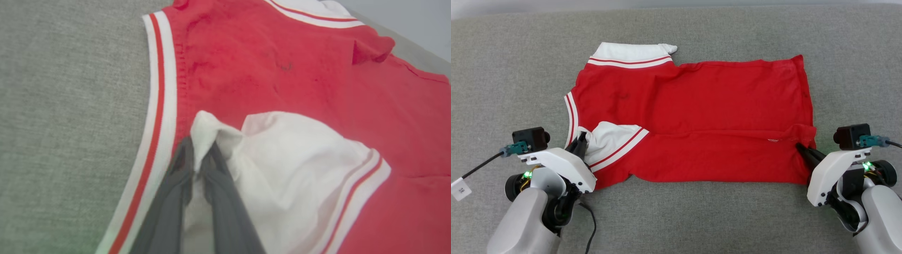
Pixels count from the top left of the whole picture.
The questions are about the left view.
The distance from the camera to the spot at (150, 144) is 10 centimeters.
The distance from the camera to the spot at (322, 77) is 17 centimeters.
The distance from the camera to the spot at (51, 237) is 7 centimeters.
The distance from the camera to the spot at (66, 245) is 7 centimeters.
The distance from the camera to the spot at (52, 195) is 8 centimeters.
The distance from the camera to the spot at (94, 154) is 9 centimeters.
